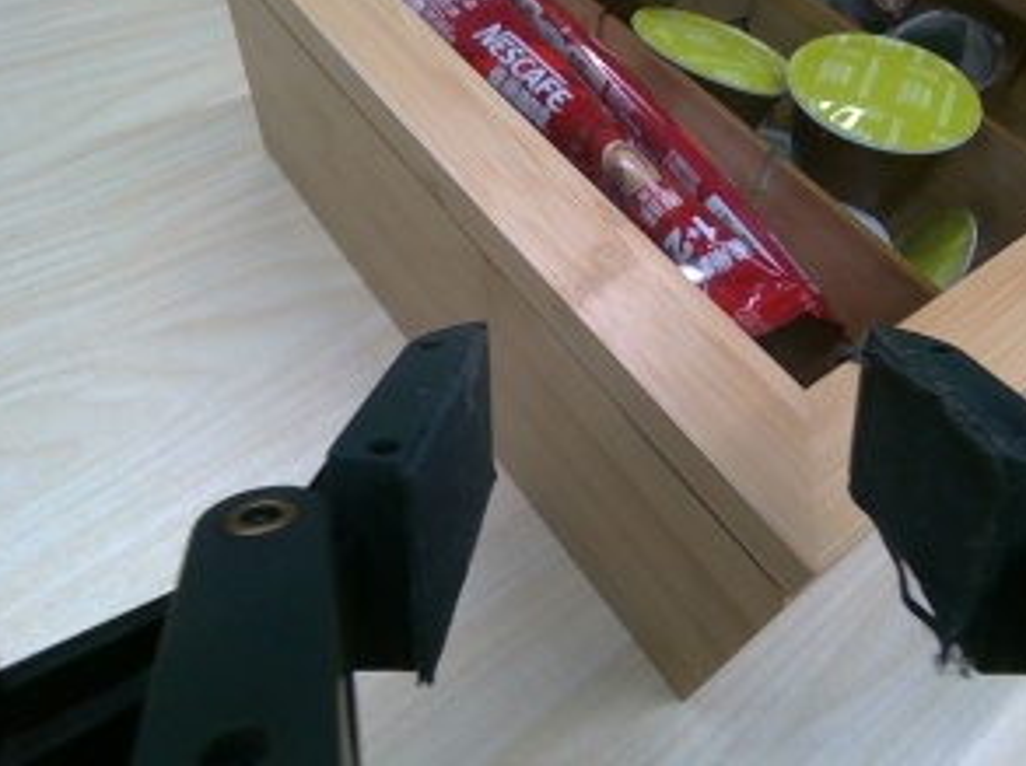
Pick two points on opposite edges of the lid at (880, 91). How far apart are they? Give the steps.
Real size ≈ 5.2 cm
Edges: (788, 69), (978, 116)
Size in the image = sqrt((978 - 788)^2 + (116 - 69)^2) = 196 px
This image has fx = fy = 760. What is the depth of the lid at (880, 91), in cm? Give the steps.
Distance = focal length * real size / size in the image = 760 * 5.2 / 196 = 20.2 cm
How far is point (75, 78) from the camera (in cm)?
27.9
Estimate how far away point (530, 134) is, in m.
0.163
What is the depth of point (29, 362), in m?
0.209
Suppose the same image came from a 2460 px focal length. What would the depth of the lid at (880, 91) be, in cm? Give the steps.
Distance = focal length * real size / size in the image = 2460 * 5.2 / 196 = 65.3 cm
